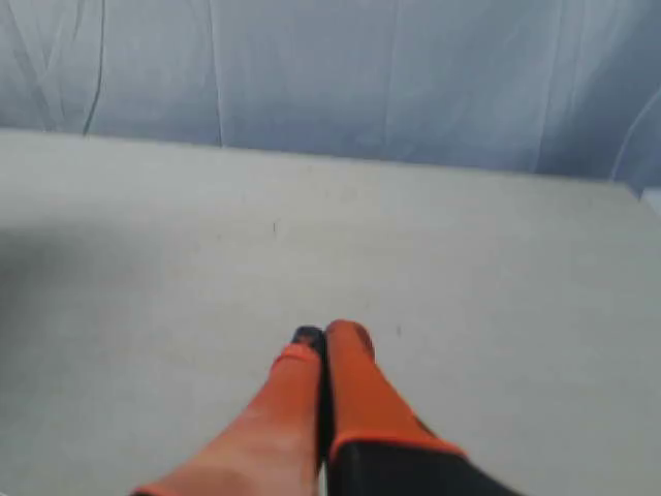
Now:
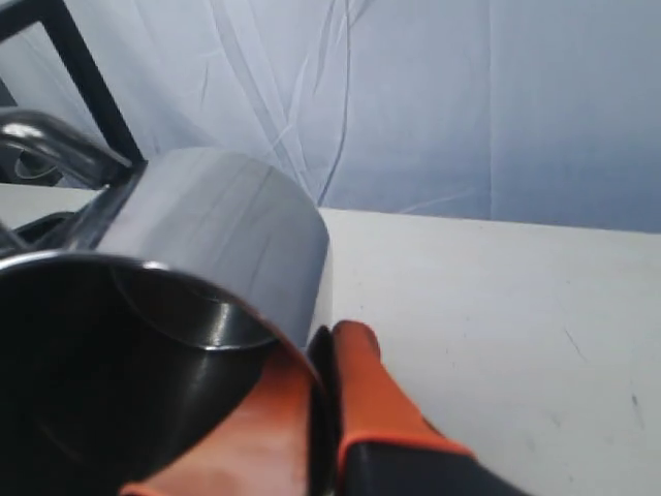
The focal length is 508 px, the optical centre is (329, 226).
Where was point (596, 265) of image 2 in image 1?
[274, 169]
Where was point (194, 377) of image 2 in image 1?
out of view
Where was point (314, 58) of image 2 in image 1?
[73, 10]
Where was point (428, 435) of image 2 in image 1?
on the gripper
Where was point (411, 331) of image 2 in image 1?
[126, 197]
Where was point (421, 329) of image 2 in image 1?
[135, 196]
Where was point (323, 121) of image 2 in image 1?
[80, 69]
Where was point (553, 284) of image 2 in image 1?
[241, 177]
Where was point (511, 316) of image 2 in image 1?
[206, 190]
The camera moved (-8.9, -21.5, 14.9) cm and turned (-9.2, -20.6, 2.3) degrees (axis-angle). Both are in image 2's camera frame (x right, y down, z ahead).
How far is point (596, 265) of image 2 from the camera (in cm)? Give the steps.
In image 1: (274, 169)
Lens distortion: small
Corrected for the turn = (274, 169) rotated by (9.2, 20.6, -2.3) degrees = (457, 79)
Shift in y = 79 − 265 = -186 px
Pixels from centre = 79 − 226 = -147 px
Depth = (focal length × move down − pixels from centre × move ahead) / shift = (508 × (-21.5) − (-147) × 14.9) / (-186) = (-10922 − (-2190.3)) / (-186) = -8731.7 / (-186) = 46.9 cm
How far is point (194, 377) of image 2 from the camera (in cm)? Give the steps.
In image 1: out of view, so can't triangulate
Depth ≈ 15.3 cm
